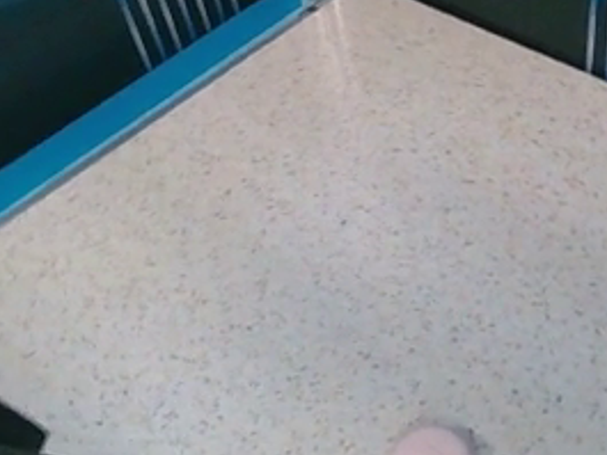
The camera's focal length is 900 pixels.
Query: Using depth, how far is the blue strip at (17, 184) from the spot at pixel (598, 204)? Round it. Say it as you would aloud.
Result: Forty-nine centimetres.
Query: Using depth, how far is the spot at pixel (308, 138) from the spot at pixel (360, 209)? Round it. Say it as you would aloud.
Result: Ten centimetres.
Query: Using depth, how far is the spot at pixel (19, 346) from the spot at pixel (53, 188)? Round it. Say it as you would aloud.
Result: Sixteen centimetres.
Query: Using depth, how far is the spot at pixel (42, 264) from the spot at pixel (411, 152)? Round it. Say it as you would aloud.
Result: Thirty centimetres.
